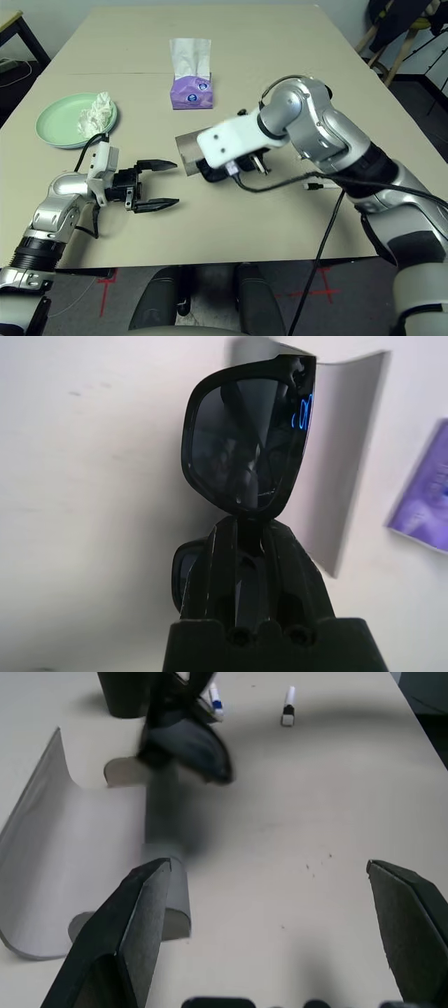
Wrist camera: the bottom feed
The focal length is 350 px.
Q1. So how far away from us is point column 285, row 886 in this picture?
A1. around 20 centimetres

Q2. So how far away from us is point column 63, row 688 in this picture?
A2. around 49 centimetres

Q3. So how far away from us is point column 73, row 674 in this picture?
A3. around 54 centimetres

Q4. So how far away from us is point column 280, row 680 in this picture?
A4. around 47 centimetres

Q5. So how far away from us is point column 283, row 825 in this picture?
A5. around 24 centimetres

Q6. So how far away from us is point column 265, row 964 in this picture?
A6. around 16 centimetres

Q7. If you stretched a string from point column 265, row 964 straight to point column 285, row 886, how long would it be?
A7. around 5 centimetres

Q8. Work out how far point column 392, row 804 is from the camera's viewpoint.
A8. around 25 centimetres

